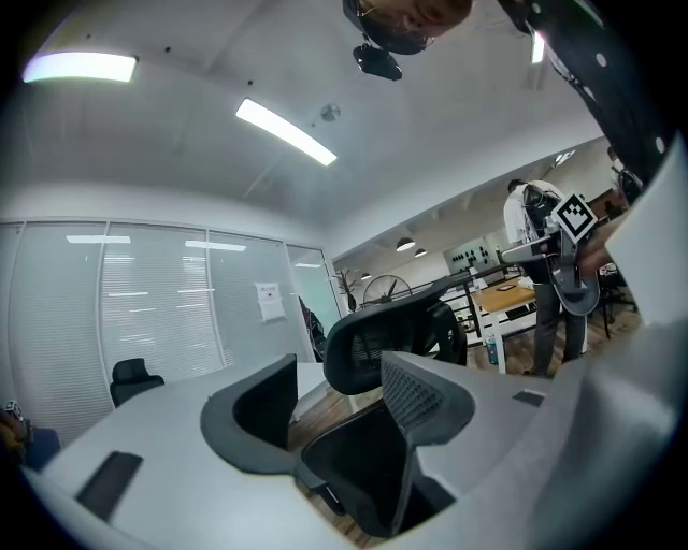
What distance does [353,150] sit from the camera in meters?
2.181

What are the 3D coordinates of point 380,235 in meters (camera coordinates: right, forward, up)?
(0.615, 2.616, 0.655)

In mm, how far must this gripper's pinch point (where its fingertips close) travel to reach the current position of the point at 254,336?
1726

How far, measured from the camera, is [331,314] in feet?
8.370

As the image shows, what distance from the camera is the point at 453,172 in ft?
6.122

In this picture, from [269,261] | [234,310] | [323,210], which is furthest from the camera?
[323,210]

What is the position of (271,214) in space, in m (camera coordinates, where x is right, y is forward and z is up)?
(-0.979, 2.035, 0.833)

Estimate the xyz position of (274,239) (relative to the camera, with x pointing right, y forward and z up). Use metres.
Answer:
(-0.884, 1.978, 0.467)

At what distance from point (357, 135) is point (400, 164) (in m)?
0.854

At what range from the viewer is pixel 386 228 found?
250.6 cm

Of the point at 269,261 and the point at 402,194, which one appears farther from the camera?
the point at 402,194

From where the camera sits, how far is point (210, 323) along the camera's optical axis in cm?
115.8

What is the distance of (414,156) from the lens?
7.167 feet

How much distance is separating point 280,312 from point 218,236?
1067mm

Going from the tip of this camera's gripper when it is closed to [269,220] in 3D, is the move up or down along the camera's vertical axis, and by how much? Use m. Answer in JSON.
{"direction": "up", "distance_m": 0.777}

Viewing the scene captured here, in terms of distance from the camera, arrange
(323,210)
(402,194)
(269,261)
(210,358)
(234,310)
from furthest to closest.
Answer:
1. (323,210)
2. (402,194)
3. (269,261)
4. (234,310)
5. (210,358)

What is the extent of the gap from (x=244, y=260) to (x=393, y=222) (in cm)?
216.1

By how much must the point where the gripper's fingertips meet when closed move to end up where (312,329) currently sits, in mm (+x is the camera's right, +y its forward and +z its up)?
(-426, 2006, -686)

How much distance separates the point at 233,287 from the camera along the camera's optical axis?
1433 mm

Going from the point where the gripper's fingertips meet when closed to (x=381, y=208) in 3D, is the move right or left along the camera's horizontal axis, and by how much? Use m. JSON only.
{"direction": "right", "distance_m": 0.622}

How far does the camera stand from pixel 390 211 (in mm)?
2459

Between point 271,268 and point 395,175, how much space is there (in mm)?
2396

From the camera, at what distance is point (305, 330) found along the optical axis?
6.635 feet

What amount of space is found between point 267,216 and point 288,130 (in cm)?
109.4

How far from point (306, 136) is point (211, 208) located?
4.091 feet

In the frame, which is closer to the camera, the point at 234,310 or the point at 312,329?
the point at 234,310

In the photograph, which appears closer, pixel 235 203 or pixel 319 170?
pixel 235 203
